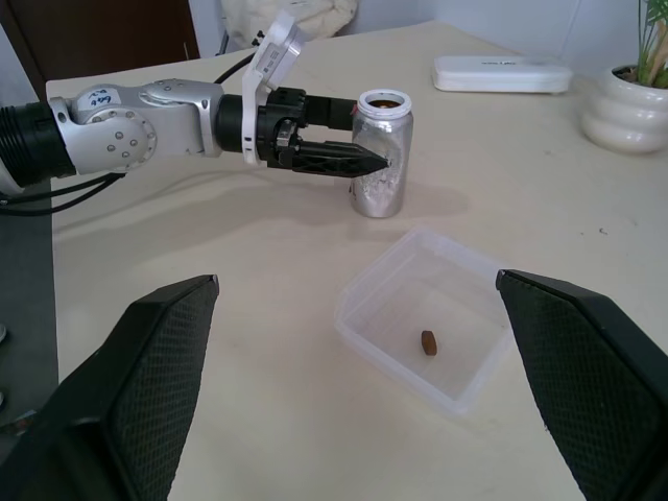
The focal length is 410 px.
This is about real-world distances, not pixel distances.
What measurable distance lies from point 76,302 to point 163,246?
7.8cm

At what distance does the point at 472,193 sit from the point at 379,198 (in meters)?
0.109

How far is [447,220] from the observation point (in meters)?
0.385

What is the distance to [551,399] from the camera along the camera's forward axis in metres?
0.079

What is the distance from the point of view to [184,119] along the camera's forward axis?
1.035 feet

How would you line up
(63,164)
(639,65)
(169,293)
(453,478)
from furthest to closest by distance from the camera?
(639,65), (63,164), (453,478), (169,293)

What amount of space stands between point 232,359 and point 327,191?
206 mm

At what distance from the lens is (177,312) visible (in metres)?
0.078

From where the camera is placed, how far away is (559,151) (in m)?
0.487

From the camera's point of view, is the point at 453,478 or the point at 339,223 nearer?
the point at 453,478

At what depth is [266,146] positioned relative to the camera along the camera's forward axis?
0.322 meters

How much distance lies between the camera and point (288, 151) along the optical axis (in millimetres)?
317

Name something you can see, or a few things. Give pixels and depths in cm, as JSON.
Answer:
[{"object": "brown pellet", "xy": [428, 340], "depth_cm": 28.3}]

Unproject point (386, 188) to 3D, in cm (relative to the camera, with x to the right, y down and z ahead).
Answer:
(5.6, -5.4, 36.7)

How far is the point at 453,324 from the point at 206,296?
0.235 metres

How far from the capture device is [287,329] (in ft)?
0.963

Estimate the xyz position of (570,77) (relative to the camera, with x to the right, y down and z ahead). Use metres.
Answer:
(0.361, -0.251, 0.595)

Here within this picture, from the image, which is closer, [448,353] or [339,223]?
[448,353]
